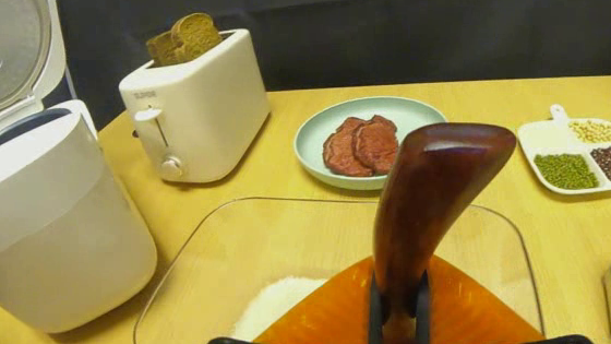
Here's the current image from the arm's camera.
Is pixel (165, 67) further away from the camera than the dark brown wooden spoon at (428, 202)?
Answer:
Yes.
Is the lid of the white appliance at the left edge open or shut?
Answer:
Open
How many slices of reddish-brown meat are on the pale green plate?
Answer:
Two
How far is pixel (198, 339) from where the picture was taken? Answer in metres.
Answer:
The camera is 0.263 m from pixel (198, 339).
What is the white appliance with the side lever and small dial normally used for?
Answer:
It is used for toasting bread.
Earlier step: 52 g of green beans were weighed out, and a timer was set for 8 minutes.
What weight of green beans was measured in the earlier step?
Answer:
52 g
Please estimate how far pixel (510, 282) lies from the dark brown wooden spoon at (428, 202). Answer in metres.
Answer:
roughly 0.231 m
